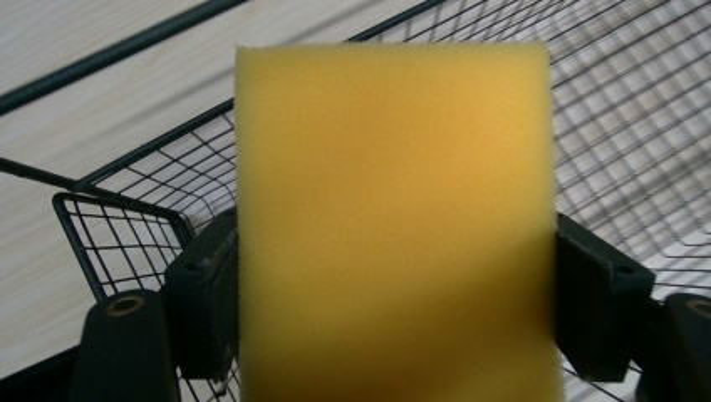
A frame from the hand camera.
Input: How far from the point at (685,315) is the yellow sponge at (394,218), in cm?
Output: 5.1 cm
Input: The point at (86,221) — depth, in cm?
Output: 19.7 cm
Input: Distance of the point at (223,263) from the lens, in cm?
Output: 7.0 cm
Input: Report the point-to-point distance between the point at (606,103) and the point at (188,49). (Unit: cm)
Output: 23.9 cm
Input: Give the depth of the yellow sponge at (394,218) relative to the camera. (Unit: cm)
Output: 7.4 cm
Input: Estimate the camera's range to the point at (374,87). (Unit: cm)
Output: 7.3 cm
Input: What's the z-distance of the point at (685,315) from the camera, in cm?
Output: 6.0 cm
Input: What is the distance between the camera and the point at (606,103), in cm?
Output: 20.3 cm
